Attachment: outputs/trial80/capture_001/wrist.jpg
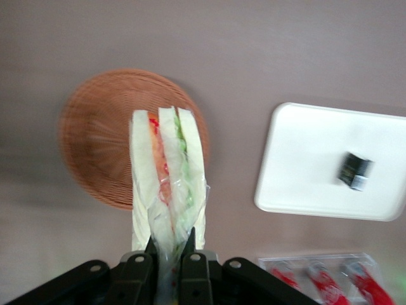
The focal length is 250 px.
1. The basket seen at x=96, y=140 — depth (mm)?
Around 526 millimetres.
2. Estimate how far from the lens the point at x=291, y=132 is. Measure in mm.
Around 551 millimetres.
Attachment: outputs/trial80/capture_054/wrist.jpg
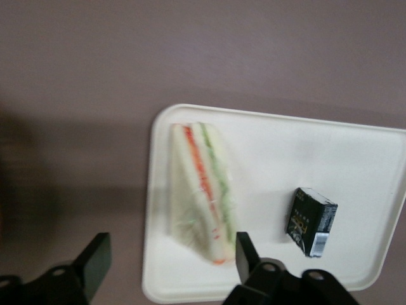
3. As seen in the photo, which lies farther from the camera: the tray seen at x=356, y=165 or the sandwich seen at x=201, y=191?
The tray.
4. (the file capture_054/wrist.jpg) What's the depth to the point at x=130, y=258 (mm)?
Around 318 millimetres.
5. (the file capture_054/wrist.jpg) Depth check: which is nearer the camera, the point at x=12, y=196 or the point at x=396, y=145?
The point at x=12, y=196.
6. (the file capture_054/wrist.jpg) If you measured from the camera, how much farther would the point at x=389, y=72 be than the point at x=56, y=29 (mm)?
Around 86 millimetres.
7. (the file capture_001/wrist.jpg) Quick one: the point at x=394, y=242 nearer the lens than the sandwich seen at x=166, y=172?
No.
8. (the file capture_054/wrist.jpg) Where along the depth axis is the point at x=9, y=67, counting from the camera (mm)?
Around 240 millimetres.
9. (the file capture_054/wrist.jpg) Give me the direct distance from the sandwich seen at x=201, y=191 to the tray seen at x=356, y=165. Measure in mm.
Around 244 millimetres.
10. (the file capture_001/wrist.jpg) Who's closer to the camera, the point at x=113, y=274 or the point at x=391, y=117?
The point at x=113, y=274.
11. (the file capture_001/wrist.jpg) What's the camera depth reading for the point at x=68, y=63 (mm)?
Around 484 millimetres.
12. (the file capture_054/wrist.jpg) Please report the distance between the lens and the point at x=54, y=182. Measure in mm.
Around 274 millimetres.
